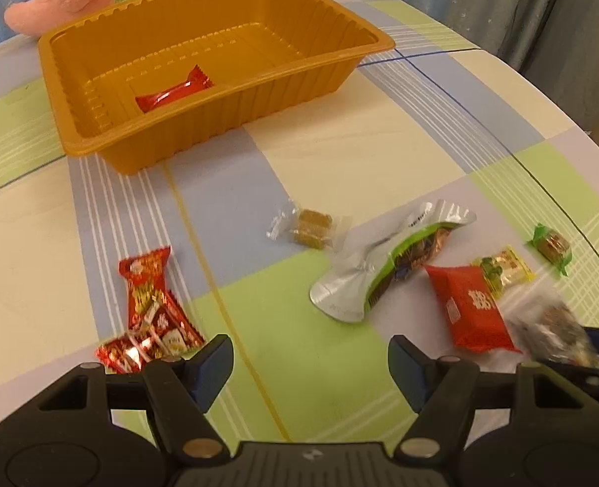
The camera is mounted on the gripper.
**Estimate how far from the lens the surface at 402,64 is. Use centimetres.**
37.8 centimetres

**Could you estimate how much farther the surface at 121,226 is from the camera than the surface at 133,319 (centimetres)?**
4.6 centimetres

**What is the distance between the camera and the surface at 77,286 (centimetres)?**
20.6 centimetres

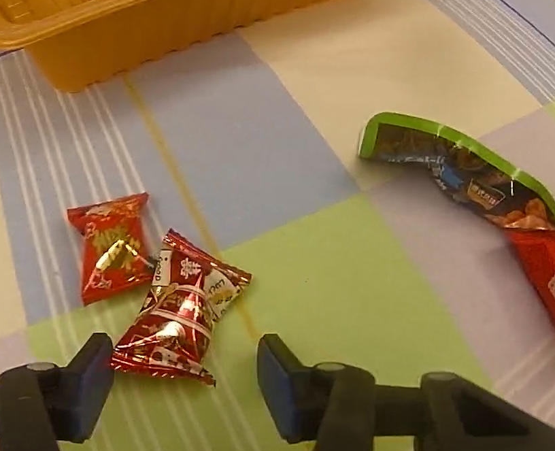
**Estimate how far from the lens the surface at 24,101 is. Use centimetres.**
23.4 centimetres

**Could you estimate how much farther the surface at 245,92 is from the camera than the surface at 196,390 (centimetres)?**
8.4 centimetres

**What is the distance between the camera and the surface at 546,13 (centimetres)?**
34.5 centimetres

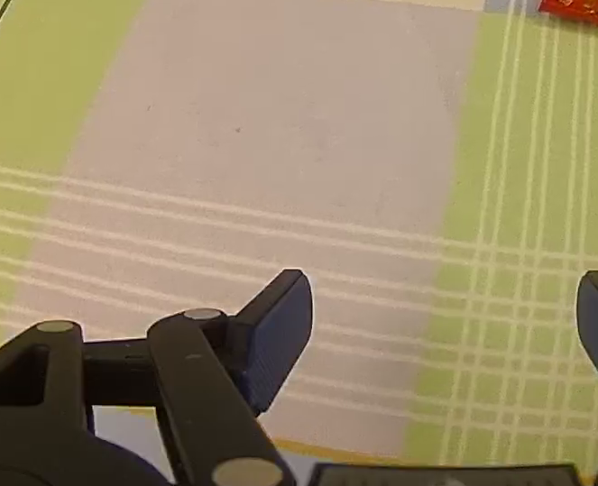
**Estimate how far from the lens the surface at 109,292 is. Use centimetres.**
23.5 centimetres

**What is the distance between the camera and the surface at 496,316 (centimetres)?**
20.9 centimetres

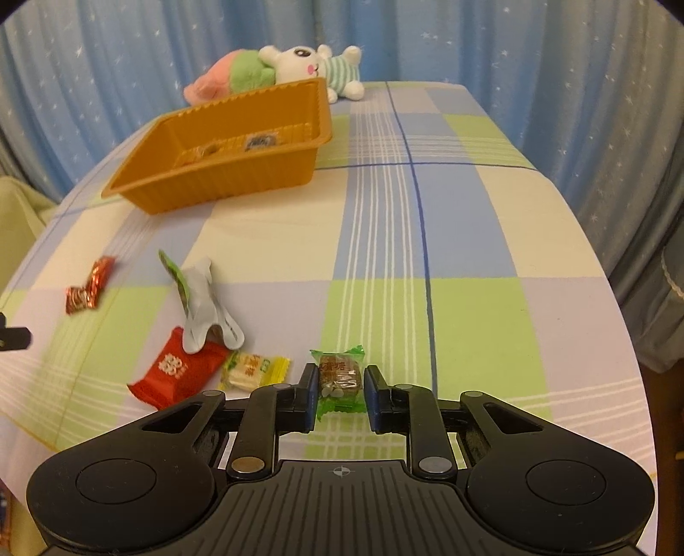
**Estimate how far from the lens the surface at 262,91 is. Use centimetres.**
38.7 centimetres

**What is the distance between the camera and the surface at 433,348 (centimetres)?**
20.2 centimetres

